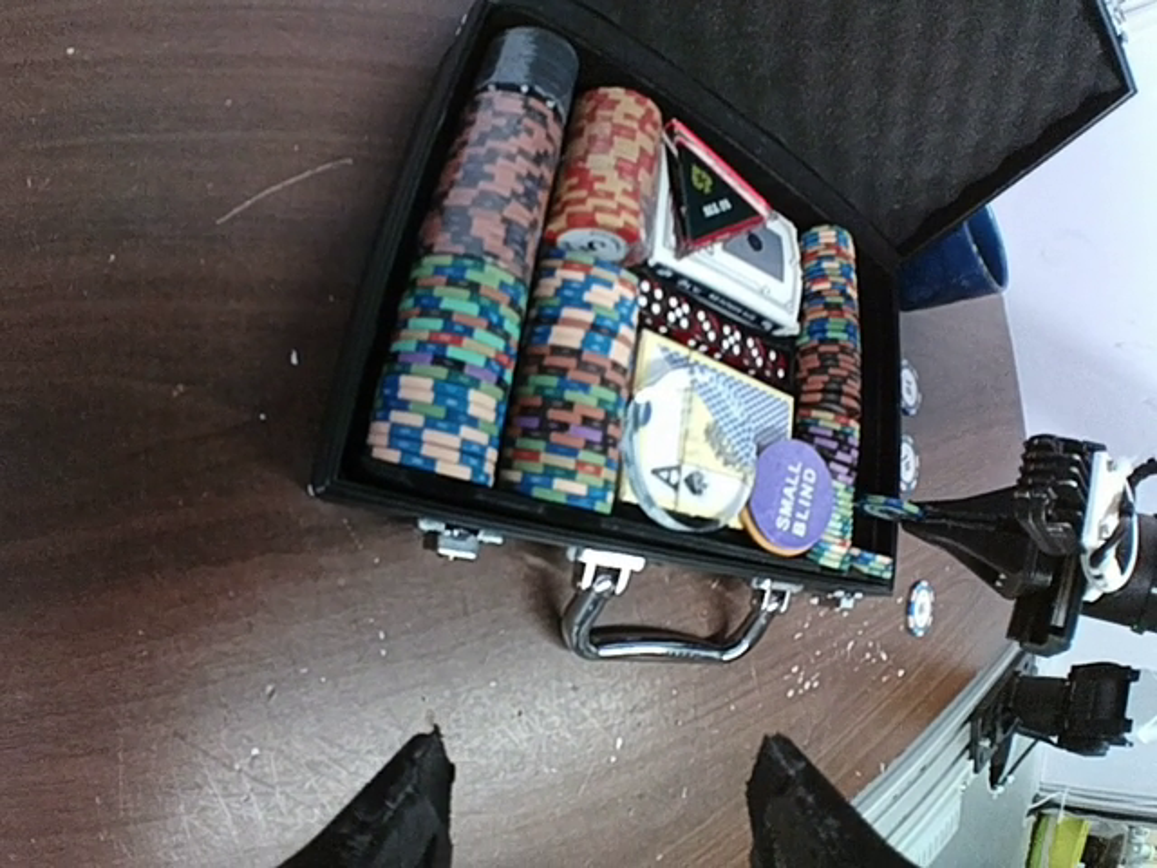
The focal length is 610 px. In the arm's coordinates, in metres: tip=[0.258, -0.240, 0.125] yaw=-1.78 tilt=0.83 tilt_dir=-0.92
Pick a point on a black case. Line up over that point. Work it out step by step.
Black case: pixel (611, 58)
Spot straight below the gripper: (398, 659)
Offset right in the image ≈ 0.052 m
Offset up in the image ≈ 0.234 m
Image right, in the arm's axes = (cos(yaw), sin(yaw)) = (cos(-1.78), sin(-1.78)) = (-0.208, -0.978)
Image up, in the arm's axes = (-sin(yaw), cos(yaw)) = (0.978, -0.208)
Move = offset right · image right + offset up · image up = 0.052 · (-0.208, -0.978) + 0.234 · (0.978, -0.208) = (0.218, -0.100) m
Target = tip + move = (0.258, -0.240) + (0.218, -0.100) = (0.476, -0.340) m
Distance to move = √(0.218² + (-0.100)²) = 0.240 m
Lined up already (within 0.02 m)? 0.240 ≥ 0.02, so no
